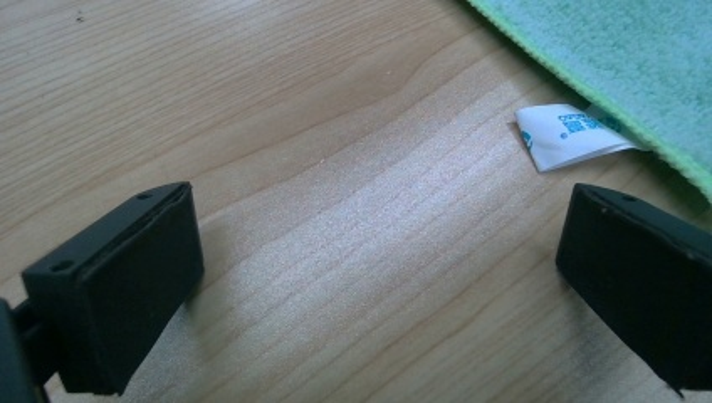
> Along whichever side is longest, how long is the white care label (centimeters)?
Around 3.1 cm
